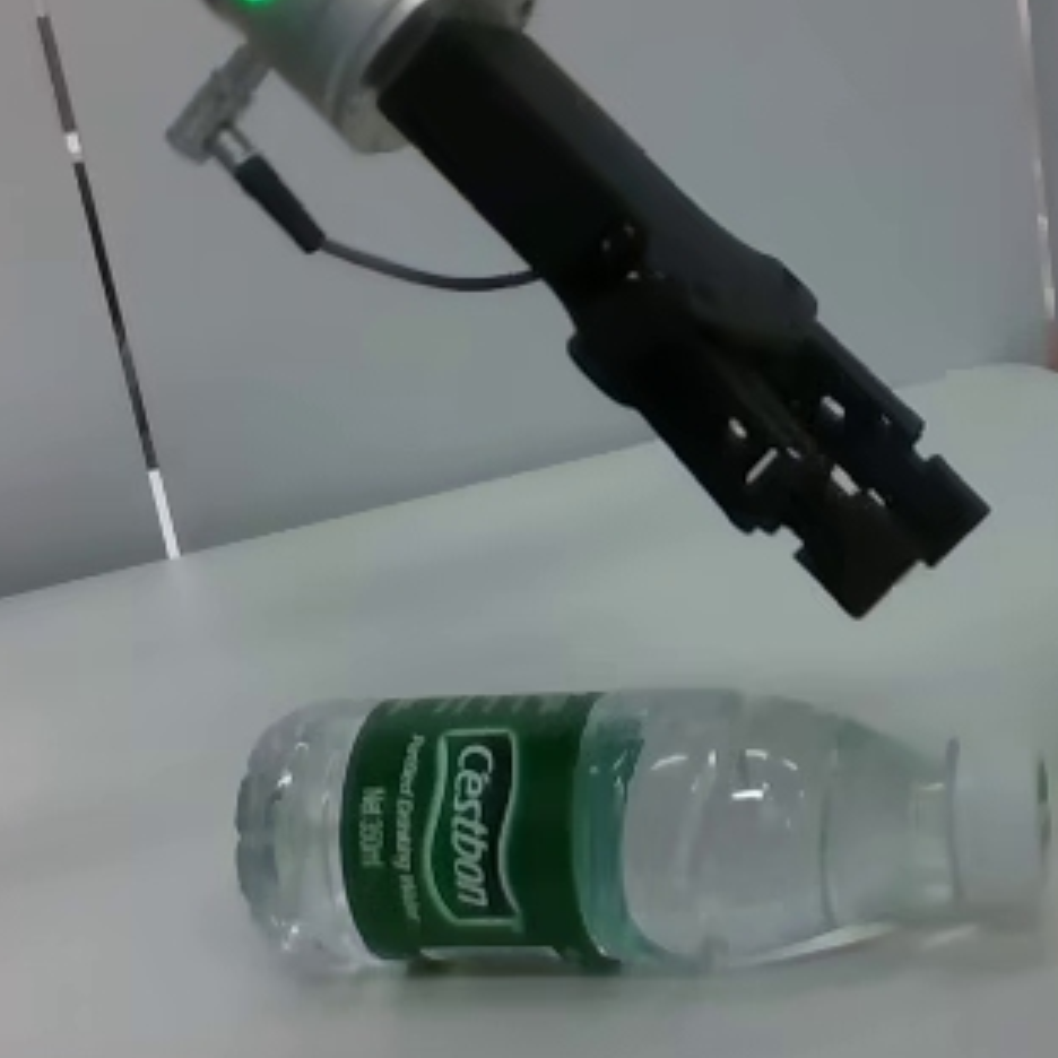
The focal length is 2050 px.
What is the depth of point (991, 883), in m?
0.443
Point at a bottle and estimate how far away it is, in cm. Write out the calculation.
Location: (642, 829)
Edge pixels: (238, 834), (1045, 827)
Size in pixels = √((1045 − 238)² + (834 − 827)²) = 807 px
Real size ≈ 17.9 cm
Depth = focal length × real size / size in pixels = 2050 × 17.9 / 807 = 45.5 cm
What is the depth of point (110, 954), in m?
0.508
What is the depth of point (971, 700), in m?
0.582
